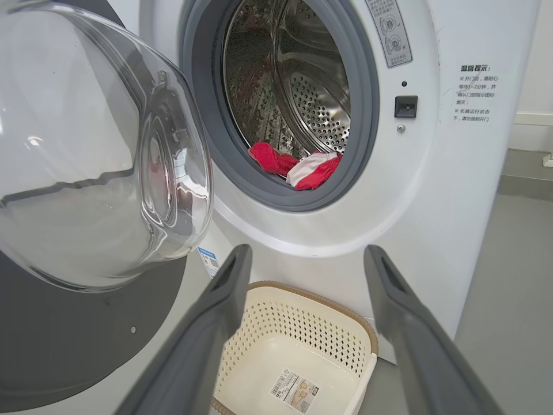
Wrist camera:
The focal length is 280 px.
Is the distance from the camera to the spot at pixel [546, 329] smaller than the distance from the camera to the spot at pixel [437, 36]? Return a boolean. false
Does the white washing machine seen at [442, 191] lie beyond 70 centimetres of the camera? Return a boolean. false
Seen from the camera, which is farther off, the cream basket seen at [333, 307] or the spot at pixel [394, 34]? The farther one is the cream basket seen at [333, 307].
nearer the camera? the spot at pixel [428, 276] or the spot at pixel [541, 327] I'd say the spot at pixel [428, 276].
how far away is the spot at pixel [294, 293] from the camera in this shot 53.2 centimetres or so.
So how far away from us is the spot at pixel [253, 152] in this picture? Somewhere near 55.2 centimetres.
